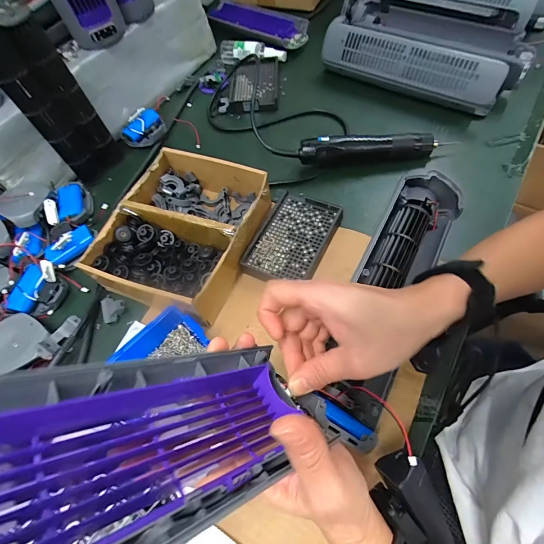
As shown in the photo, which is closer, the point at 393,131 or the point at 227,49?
the point at 393,131

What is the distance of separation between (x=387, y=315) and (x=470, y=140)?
429 mm

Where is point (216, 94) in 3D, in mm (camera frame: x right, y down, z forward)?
(-108, -345, 622)

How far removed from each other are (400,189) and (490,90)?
0.29m

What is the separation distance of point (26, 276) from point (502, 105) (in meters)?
0.79

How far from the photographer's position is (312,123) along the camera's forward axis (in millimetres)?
553

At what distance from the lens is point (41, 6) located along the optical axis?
472 millimetres

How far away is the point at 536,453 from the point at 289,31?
774 millimetres

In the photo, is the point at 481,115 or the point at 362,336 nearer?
the point at 362,336

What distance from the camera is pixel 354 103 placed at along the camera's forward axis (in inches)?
22.69

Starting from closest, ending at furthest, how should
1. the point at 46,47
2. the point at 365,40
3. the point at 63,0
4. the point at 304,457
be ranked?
the point at 304,457 < the point at 46,47 < the point at 63,0 < the point at 365,40

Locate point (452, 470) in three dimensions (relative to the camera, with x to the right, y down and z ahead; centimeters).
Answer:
(19.8, 21.7, 35.0)

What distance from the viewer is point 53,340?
38.7cm

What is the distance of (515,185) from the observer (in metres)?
0.46

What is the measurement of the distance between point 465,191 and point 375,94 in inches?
9.67

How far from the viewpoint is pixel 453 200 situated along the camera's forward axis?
1.293ft

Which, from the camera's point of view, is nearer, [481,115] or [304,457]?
[304,457]

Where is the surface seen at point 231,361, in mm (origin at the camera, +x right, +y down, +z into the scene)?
(-28, 62, 223)

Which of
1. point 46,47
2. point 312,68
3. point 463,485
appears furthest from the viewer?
point 312,68

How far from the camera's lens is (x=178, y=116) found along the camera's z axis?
1.994ft

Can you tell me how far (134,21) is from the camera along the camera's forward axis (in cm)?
53.3

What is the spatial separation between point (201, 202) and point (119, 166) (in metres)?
0.19

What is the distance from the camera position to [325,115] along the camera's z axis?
0.56 m
